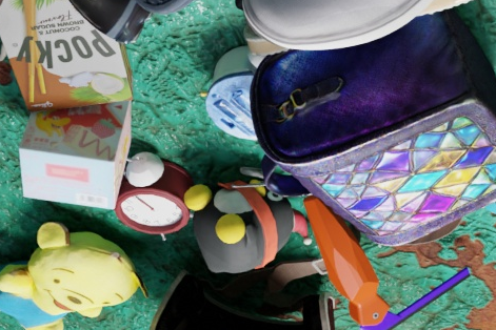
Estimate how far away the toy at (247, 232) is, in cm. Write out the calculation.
Edges: (193, 227), (309, 227)
Real size ≈ 12.4 cm
Size in pixels = 309 − 193 = 116 px
Focal length ≈ 970 px
Depth = focal length × real size / size in pixels = 970 × 12.4 / 116 = 103.7 cm
